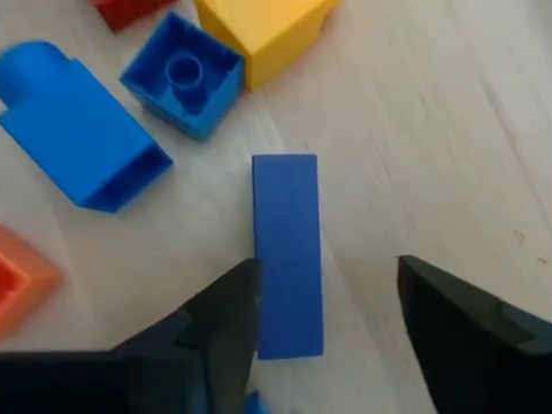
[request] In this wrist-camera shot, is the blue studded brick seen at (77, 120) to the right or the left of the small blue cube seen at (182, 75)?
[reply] left
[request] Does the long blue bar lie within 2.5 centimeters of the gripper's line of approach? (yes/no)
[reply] yes
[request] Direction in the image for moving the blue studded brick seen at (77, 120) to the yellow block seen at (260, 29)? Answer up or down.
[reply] up
